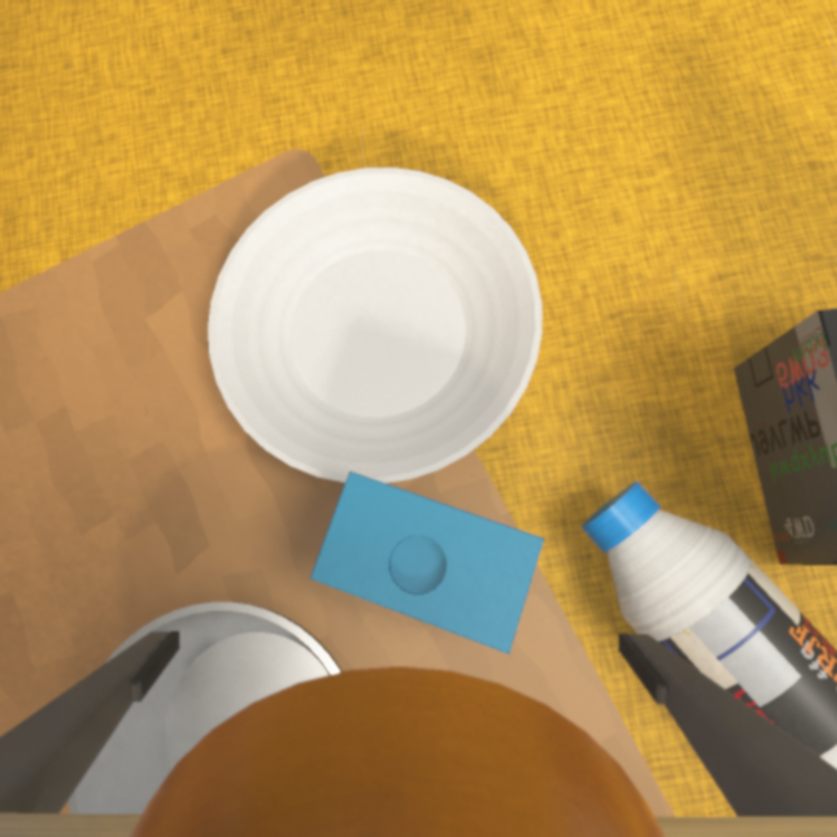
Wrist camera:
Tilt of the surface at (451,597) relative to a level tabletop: 0 degrees
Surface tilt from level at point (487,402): 34 degrees
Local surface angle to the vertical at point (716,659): 57 degrees
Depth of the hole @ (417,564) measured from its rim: 0.4 centimetres
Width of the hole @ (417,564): 2.1 centimetres
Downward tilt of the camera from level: 77 degrees
